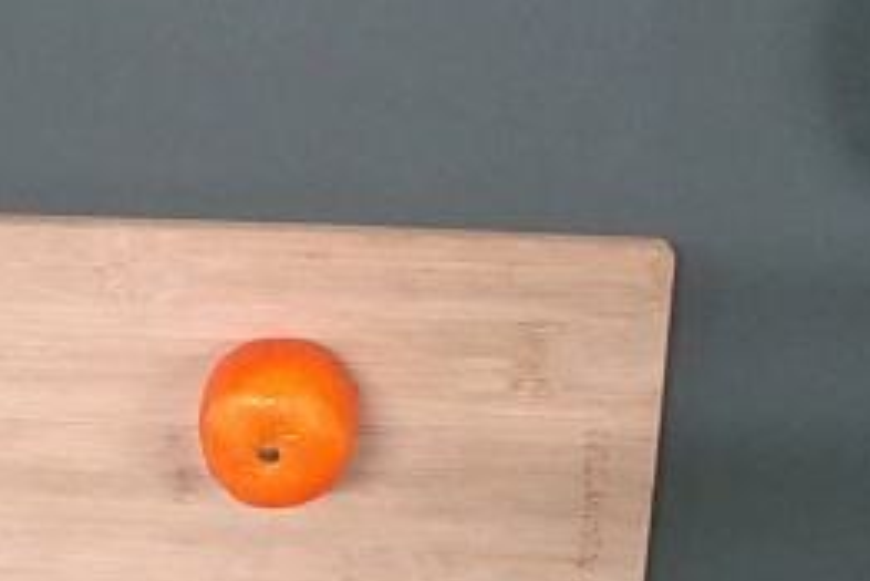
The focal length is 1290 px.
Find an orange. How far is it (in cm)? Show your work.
Position in the image: (280, 403)
Endpoints: (278, 340), (278, 506)
Size in pixels = 506 - 340 = 166 px
True size ~ 6.9 cm
Distance = focal length * true size / size in pixels = 1290 * 6.9 / 166 = 53.6 cm
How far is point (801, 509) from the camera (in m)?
0.588
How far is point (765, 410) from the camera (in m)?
0.576
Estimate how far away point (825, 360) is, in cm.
56.8
